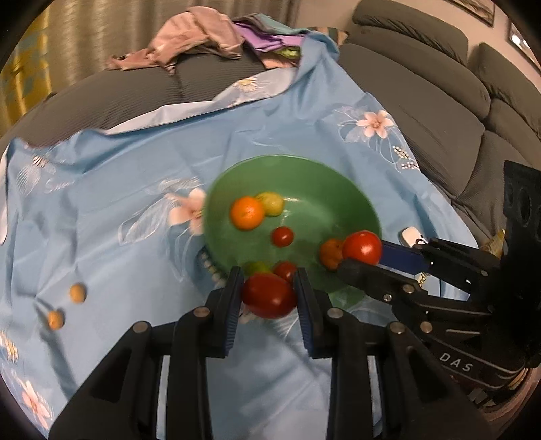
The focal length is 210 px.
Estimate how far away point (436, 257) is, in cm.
11.6
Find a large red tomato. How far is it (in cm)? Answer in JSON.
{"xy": [269, 296], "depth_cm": 10.1}
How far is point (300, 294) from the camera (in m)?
0.10
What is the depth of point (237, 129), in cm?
40.1
